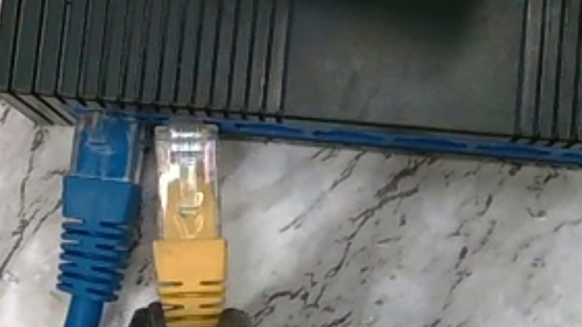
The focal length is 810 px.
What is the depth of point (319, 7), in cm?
13.6
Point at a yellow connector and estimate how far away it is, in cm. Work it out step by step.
Position in the image: (189, 249)
Edge pixels: (160, 299), (222, 299)
Size in pixels = 222 − 160 = 62 px
Real size ≈ 1.1 cm
Distance from the camera = focal length × real size ÷ size in pixels = 810 × 1.1 ÷ 62 = 14.4 cm
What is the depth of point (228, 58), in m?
0.14
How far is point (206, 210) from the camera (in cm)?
14.8
